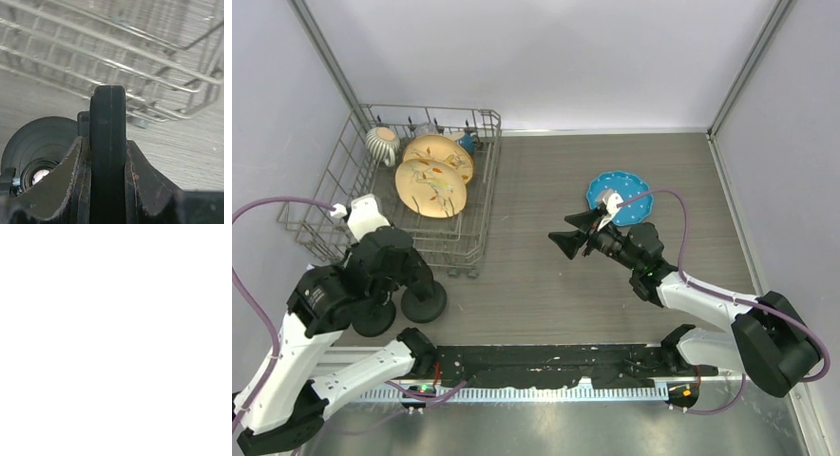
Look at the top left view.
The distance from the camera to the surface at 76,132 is 34.3 centimeters.
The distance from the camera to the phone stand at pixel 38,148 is 33.1 centimeters.
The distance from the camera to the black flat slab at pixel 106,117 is 11.6 centimeters.
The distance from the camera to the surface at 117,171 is 10.9 centimeters.
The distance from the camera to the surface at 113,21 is 45.0 centimeters.
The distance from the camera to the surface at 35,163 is 32.2 centimeters.
